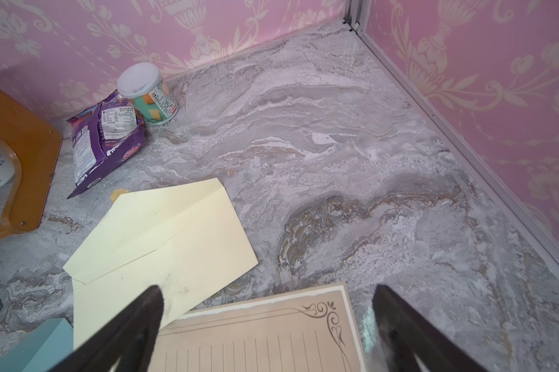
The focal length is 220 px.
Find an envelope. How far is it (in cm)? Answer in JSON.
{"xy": [169, 239], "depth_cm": 28.3}
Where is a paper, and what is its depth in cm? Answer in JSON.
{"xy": [294, 330], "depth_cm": 21.1}
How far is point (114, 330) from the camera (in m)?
0.071
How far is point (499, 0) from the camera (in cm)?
24.0
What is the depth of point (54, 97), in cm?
44.4
